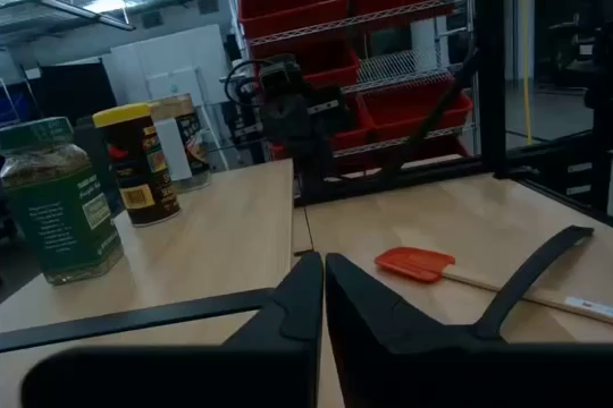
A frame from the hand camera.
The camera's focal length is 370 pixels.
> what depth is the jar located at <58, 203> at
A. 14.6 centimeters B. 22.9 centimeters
B.
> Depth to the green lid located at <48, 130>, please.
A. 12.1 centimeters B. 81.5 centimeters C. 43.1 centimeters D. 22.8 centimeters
D.
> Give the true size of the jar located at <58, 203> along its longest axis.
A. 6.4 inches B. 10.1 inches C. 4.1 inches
C.
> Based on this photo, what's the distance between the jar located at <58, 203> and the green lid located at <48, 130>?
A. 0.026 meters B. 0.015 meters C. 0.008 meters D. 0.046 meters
D.
